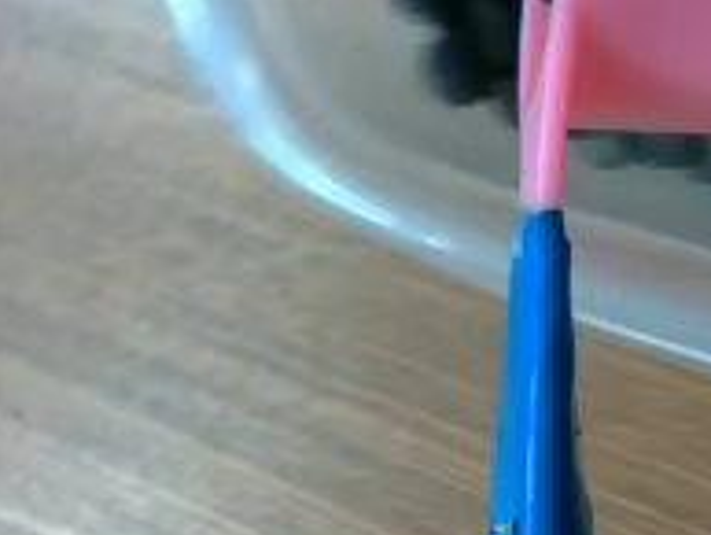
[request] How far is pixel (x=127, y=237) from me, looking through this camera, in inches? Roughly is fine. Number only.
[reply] 10
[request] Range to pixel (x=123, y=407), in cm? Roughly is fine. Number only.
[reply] 25
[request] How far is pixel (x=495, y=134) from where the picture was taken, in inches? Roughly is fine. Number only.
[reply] 6
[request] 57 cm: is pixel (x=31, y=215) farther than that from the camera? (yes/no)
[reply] no
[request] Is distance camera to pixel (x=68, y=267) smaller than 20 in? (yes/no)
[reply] yes
